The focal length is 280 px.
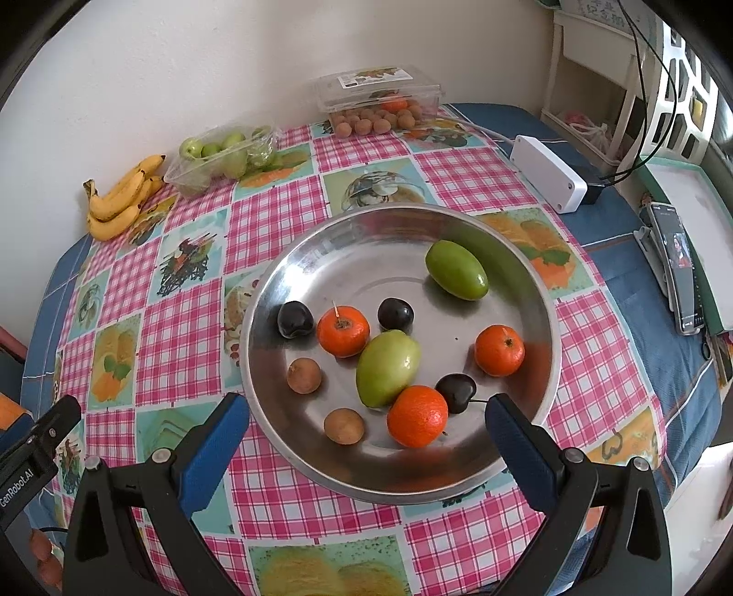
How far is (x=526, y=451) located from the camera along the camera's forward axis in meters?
0.07

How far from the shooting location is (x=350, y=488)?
13.8 centimetres

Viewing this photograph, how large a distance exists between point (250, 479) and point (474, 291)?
22.1cm

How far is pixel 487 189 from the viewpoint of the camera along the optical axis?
28.1cm

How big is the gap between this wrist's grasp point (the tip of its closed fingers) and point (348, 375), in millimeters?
76

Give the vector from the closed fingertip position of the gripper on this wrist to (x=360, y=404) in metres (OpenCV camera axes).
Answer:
(-0.005, 0.027, 0.063)

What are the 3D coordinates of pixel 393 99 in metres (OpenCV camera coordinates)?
(0.038, -0.291, 0.296)

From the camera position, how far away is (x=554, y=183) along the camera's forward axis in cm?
24.4

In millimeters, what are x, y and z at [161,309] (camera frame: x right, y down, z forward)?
(-230, -6, 257)

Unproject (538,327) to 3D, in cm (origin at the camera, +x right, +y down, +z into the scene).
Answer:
(12.7, 0.9, 17.9)

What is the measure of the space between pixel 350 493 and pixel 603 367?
0.727ft

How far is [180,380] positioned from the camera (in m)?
0.22

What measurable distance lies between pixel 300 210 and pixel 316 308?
131 mm

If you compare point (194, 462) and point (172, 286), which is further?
point (172, 286)

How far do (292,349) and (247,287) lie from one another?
86mm

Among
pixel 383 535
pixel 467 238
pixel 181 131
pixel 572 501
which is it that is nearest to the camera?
pixel 572 501

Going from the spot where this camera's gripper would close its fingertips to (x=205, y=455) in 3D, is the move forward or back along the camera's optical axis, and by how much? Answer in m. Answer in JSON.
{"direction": "back", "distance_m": 0.062}

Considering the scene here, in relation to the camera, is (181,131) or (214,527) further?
(181,131)

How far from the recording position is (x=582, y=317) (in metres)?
0.20

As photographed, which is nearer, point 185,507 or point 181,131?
point 185,507

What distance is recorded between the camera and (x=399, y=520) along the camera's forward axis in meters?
0.15

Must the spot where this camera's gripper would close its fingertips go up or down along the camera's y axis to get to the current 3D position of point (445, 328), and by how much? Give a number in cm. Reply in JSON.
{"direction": "up", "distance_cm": 2.7}

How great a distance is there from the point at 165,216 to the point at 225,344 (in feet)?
0.94

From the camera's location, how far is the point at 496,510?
140 millimetres

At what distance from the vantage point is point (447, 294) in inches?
8.80

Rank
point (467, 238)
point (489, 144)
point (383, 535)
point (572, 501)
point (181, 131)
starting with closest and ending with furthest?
point (572, 501) < point (383, 535) < point (467, 238) < point (489, 144) < point (181, 131)

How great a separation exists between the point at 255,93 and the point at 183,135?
0.15 metres
